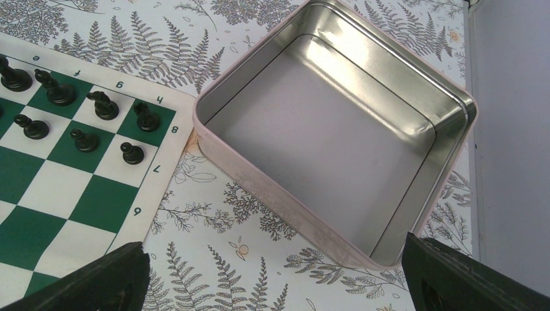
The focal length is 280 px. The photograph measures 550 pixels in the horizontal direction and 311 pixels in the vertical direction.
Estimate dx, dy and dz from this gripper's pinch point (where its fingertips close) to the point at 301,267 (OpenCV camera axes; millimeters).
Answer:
(18, 55, 128)

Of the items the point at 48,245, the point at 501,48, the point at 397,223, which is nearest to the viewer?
the point at 48,245

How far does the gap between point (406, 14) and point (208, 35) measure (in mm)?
249

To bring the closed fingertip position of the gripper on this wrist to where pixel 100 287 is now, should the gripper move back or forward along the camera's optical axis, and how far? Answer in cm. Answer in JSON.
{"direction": "back", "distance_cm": 2.3}

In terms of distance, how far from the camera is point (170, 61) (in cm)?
26.5

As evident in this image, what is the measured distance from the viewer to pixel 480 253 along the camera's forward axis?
11.29 inches

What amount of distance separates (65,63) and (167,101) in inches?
3.77

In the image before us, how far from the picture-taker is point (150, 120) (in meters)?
0.23

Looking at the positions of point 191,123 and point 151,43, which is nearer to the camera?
point 191,123

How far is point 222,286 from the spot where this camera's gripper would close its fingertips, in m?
0.14

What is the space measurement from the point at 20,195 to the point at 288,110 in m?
0.22

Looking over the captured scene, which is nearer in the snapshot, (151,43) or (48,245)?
(48,245)

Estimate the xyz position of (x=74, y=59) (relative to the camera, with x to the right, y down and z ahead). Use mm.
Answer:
(-181, -88, 247)

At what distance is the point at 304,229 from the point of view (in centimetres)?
21.7

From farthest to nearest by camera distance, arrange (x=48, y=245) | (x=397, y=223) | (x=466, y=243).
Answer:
(x=466, y=243) → (x=397, y=223) → (x=48, y=245)

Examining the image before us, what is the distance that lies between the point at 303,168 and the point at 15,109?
242mm

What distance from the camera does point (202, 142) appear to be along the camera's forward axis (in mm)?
221

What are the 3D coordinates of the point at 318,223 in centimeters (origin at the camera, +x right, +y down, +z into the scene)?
(2.9, 4.5, 19.2)

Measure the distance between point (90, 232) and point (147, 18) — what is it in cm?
20.9

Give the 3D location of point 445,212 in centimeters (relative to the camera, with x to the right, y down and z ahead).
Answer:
(16.2, 5.2, 26.3)

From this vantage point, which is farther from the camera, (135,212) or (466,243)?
(466,243)

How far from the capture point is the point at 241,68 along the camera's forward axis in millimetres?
226

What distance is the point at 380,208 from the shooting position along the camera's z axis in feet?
0.83

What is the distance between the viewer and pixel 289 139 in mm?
260

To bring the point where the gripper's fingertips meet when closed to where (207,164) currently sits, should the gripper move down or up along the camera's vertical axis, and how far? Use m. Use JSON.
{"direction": "up", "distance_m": 0.028}

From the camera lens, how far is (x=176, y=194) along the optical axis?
8.86 inches

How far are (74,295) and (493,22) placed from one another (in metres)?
0.51
